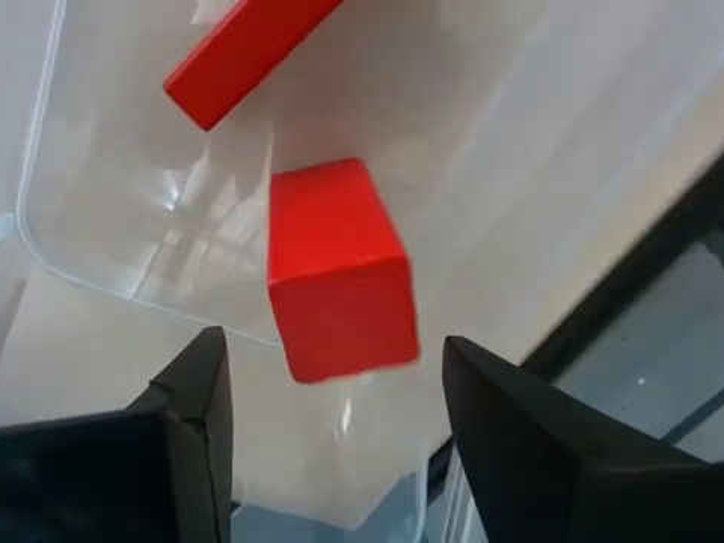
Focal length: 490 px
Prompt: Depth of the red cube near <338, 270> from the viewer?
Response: It's roughly 10.0 cm from the lens.

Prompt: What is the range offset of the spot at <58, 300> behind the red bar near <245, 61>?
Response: Just about 5.6 cm.

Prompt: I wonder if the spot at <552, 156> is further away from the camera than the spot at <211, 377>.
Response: Yep

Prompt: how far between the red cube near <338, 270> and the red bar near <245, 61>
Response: Roughly 5.4 cm.

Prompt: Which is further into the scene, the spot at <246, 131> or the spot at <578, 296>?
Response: I think the spot at <578, 296>.

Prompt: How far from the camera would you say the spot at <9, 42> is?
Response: The camera is 12.6 cm from the spot at <9, 42>.

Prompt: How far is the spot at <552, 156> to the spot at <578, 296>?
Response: Straight line: 6.2 cm.

